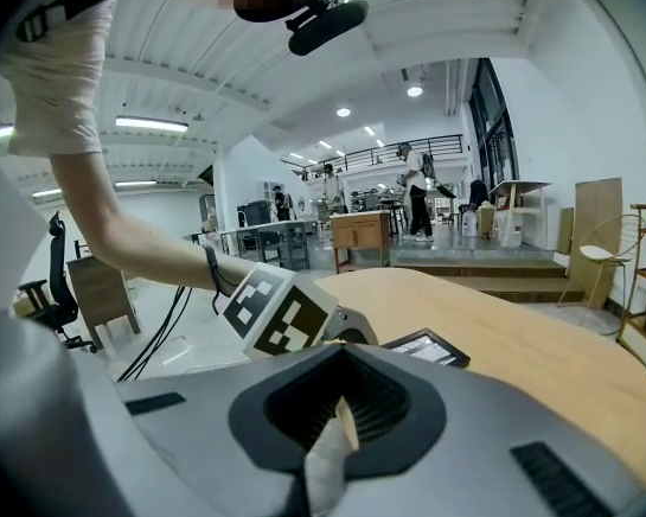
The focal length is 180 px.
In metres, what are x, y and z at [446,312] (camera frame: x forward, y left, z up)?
(0.386, -0.312, -0.142)

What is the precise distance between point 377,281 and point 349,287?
117mm

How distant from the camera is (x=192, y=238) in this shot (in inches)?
158.25

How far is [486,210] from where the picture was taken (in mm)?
2126

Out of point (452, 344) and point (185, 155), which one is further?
point (185, 155)

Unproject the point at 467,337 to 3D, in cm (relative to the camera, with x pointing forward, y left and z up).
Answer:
(28.0, -29.0, -16.5)

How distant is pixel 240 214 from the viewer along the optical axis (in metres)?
3.659

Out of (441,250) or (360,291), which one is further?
(441,250)

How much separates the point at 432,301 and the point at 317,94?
3.026 metres

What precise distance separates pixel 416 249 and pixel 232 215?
12.128 feet

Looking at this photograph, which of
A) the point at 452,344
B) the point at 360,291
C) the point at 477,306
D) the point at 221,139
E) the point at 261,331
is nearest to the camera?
the point at 261,331

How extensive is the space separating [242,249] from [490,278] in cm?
392.2

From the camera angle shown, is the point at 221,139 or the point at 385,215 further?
the point at 221,139

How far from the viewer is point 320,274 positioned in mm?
2488

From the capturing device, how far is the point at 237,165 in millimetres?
3957

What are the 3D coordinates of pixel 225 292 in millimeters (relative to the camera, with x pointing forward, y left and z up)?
(219, 126, -44)

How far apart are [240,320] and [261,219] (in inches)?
155.17

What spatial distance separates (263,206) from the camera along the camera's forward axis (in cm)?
377.8

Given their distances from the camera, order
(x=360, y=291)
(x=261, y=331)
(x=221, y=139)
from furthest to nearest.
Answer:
1. (x=221, y=139)
2. (x=360, y=291)
3. (x=261, y=331)

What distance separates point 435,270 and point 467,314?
1352mm

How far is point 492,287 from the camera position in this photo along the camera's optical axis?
3.475 feet

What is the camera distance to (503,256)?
4.403 feet

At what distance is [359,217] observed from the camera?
179.8cm
